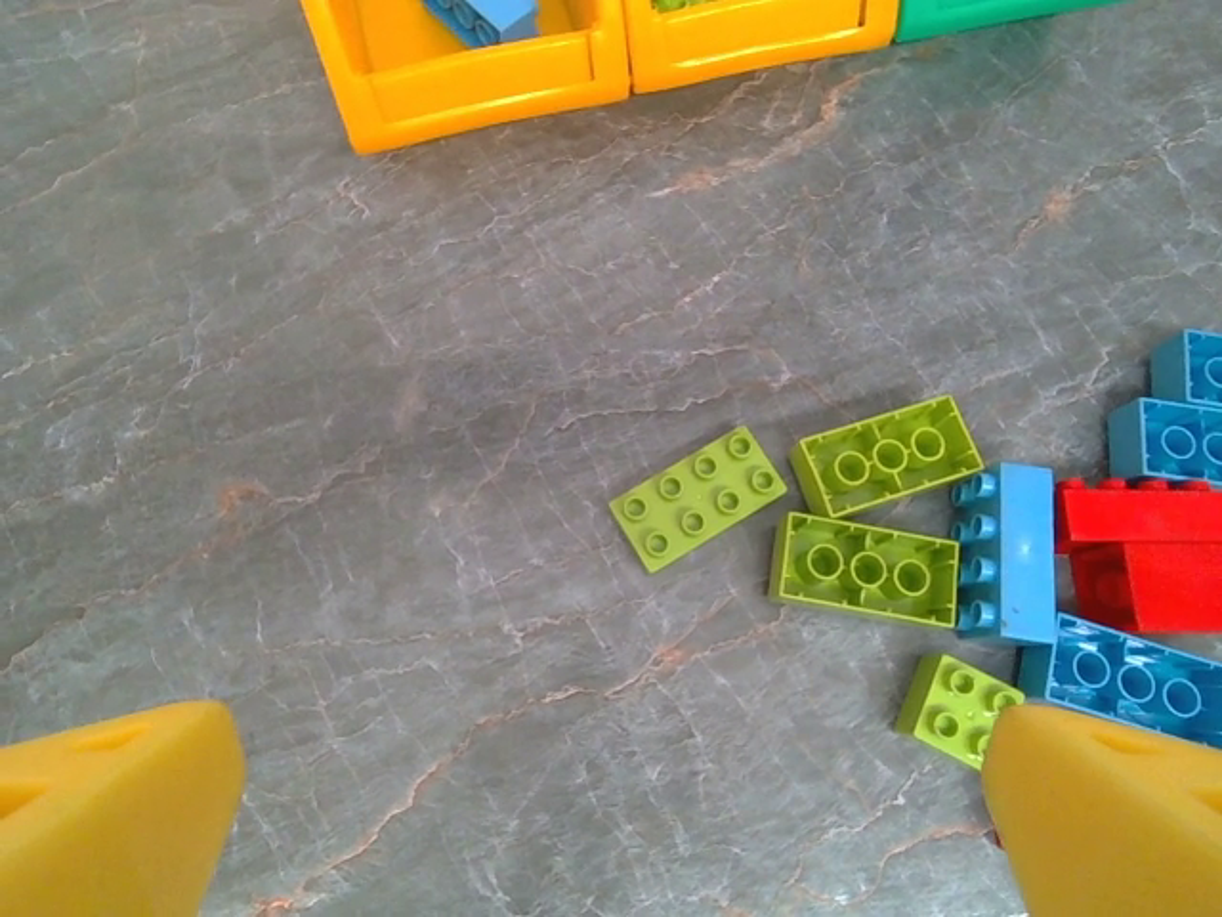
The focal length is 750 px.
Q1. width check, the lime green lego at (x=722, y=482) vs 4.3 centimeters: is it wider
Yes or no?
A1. No

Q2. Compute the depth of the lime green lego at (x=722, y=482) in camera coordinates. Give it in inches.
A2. I'd estimate 12 inches.

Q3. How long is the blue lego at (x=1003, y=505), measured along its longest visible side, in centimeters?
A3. Approximately 6 centimeters.

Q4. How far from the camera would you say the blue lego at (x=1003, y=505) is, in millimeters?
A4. Its depth is about 270 millimeters.

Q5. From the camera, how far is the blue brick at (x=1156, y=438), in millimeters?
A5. I'd say 289 millimeters.

